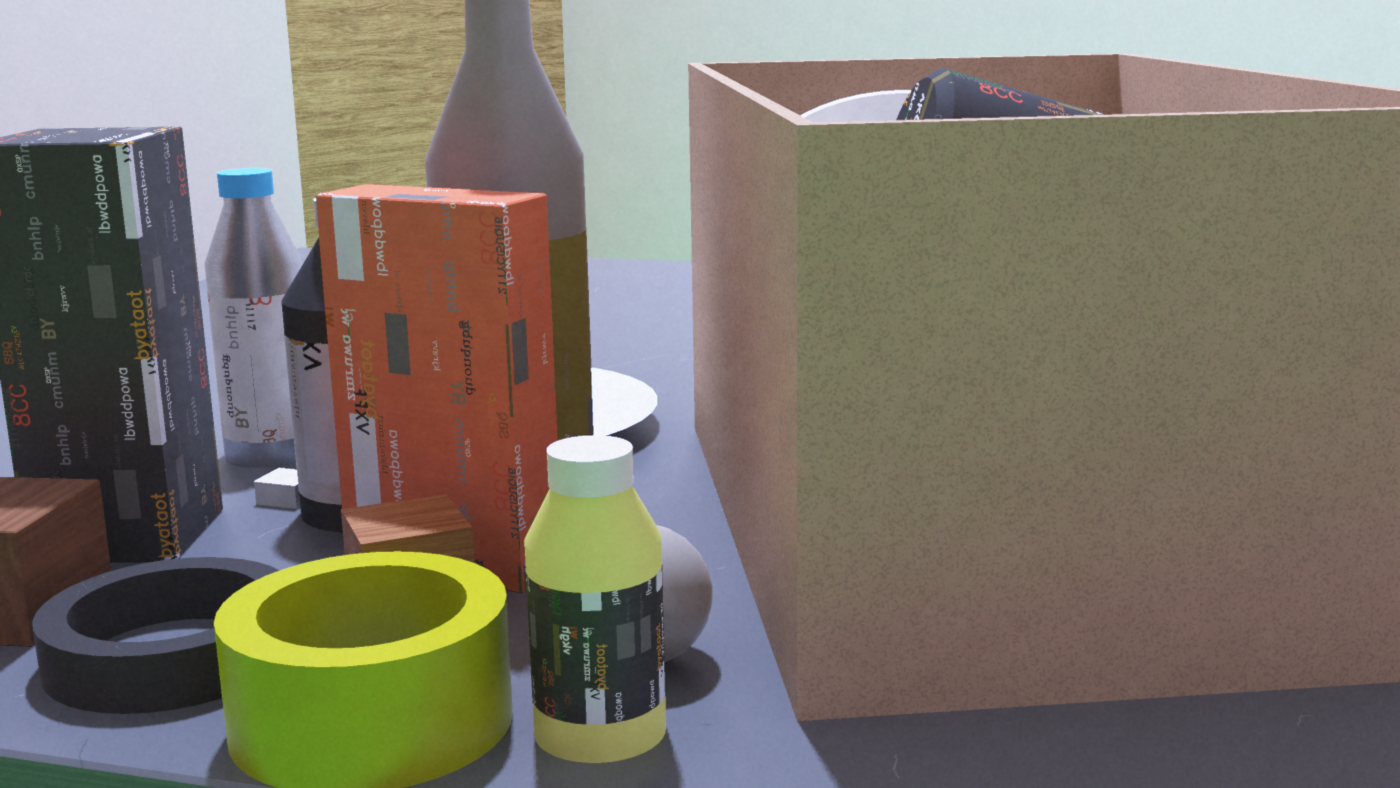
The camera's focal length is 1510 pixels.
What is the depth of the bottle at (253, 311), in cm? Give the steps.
Actual size ≈ 17.0 cm
Edge pixels: (253, 168), (253, 467)
Size in pixels = 467 - 168 = 299 px
Depth = focal length × actual size / size in pixels = 1510 × 17.0 / 299 = 85.9 cm
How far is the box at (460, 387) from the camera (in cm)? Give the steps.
Actual size ≈ 10.5 cm
Edge pixels: (332, 393), (554, 383)
Size in pixels = √((554 - 332)² + (393 - 383)²) = 222 px
Depth = focal length × actual size / size in pixels = 1510 × 10.5 / 222 = 71.4 cm
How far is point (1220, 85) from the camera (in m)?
0.756
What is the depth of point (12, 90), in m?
1.166
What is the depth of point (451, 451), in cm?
68.1
